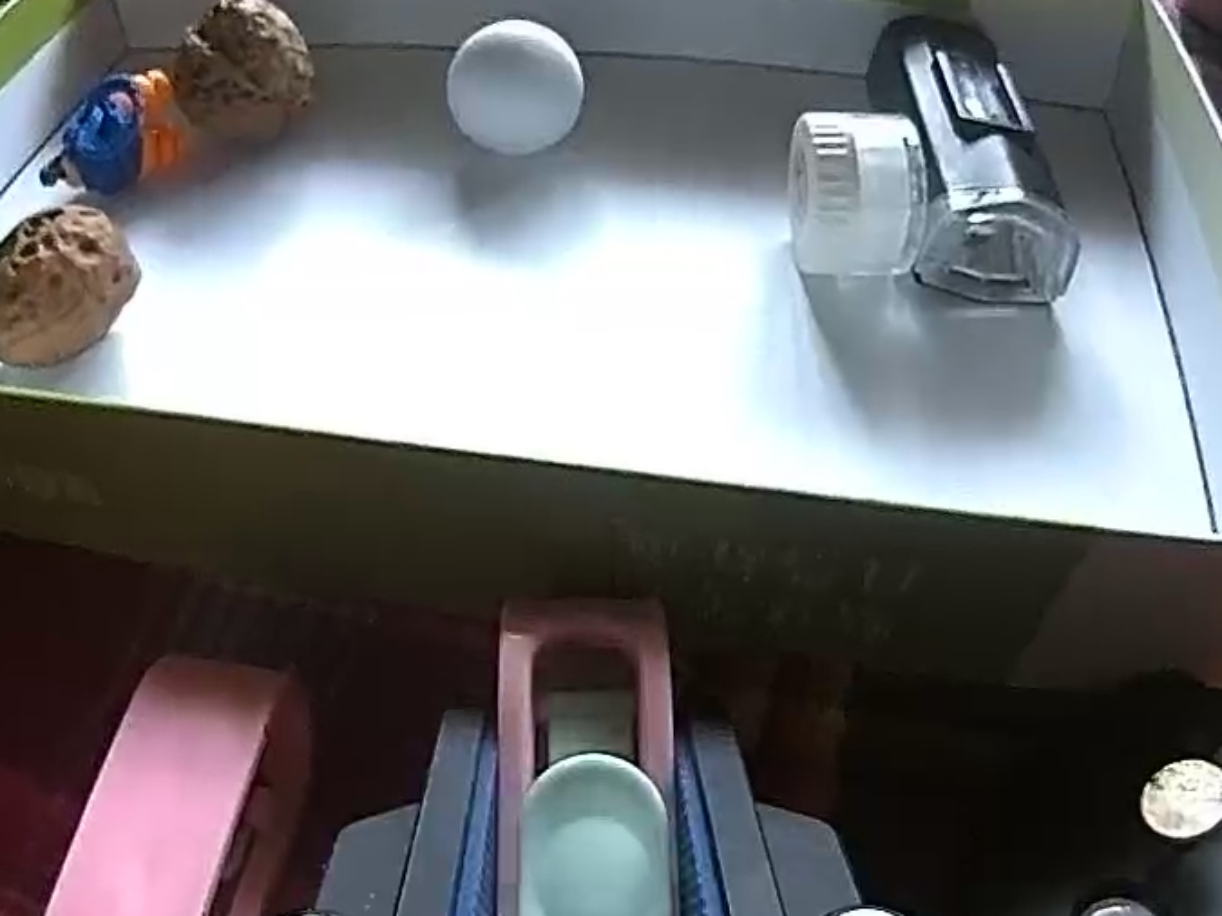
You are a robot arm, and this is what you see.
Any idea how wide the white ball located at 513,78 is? 2.6 centimetres
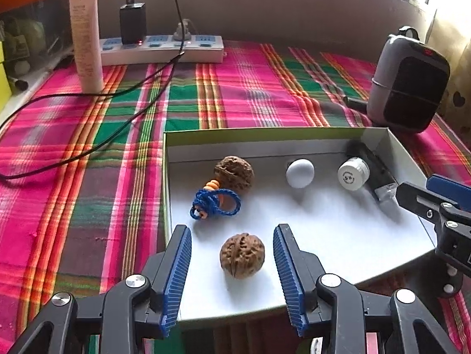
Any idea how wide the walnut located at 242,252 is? 2.8 centimetres
